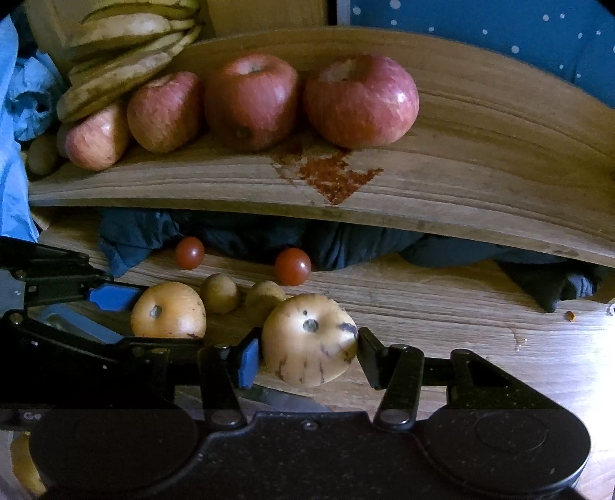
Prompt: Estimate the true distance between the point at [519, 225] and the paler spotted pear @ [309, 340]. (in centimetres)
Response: About 13.5 centimetres apart.

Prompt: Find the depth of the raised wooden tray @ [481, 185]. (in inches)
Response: Estimated at 6.0 inches.

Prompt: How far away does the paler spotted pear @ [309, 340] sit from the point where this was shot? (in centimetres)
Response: Estimated at 12.3 centimetres.

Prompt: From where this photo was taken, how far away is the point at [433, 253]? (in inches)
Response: Around 7.3 inches.

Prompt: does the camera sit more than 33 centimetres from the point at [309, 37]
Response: No

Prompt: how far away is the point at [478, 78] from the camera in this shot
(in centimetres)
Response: Depth: 14.6 centimetres.

